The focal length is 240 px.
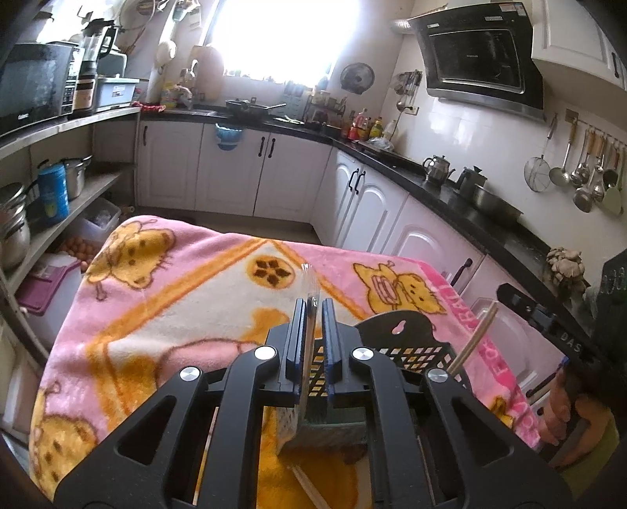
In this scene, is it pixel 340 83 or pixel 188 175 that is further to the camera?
pixel 340 83

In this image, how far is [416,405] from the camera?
0.061 m

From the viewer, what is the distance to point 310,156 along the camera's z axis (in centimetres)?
146.8

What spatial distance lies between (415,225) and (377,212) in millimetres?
253

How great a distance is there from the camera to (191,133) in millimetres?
1175

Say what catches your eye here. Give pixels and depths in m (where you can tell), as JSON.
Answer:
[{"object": "pink blanket", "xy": [176, 305], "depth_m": 0.303}, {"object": "thin clear utensil handle", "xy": [310, 290]}]

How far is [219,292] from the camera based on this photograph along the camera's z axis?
0.355 metres

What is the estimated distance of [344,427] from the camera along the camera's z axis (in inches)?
5.62

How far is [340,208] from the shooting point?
135.2cm

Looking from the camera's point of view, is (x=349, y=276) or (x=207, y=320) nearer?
(x=207, y=320)

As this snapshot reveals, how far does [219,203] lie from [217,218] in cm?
10.9

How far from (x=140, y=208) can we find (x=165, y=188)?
0.231m

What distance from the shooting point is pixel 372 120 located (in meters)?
1.752

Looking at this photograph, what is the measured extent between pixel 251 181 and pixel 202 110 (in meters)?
0.677

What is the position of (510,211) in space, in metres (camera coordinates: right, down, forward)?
(0.785, -0.153, 0.717)

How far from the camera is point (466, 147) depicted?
1.090 metres

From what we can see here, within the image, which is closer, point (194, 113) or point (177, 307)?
point (177, 307)

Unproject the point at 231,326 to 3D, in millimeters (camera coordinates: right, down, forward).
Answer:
(-113, 106, 307)
